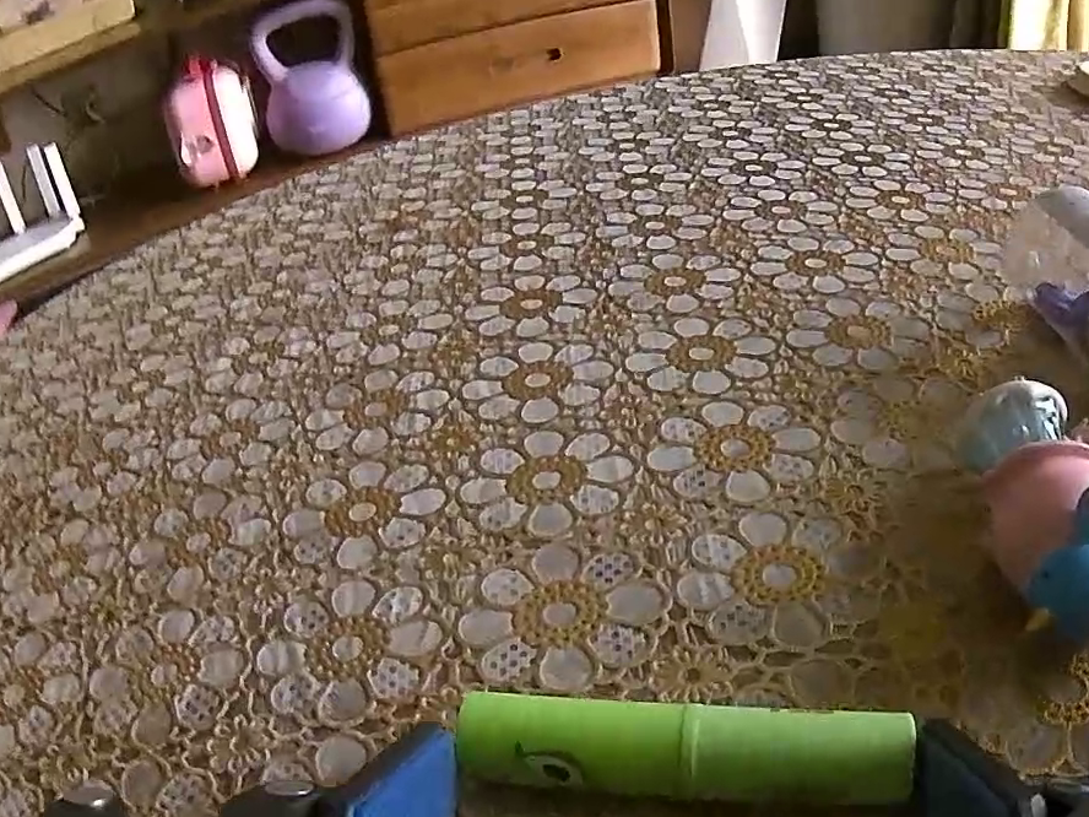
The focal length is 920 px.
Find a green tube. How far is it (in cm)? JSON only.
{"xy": [687, 751], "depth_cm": 15.2}
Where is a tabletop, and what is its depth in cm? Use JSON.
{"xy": [448, 389], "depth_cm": 26.6}
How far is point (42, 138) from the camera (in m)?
1.26
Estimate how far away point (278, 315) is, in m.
0.31
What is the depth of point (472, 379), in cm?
26.8
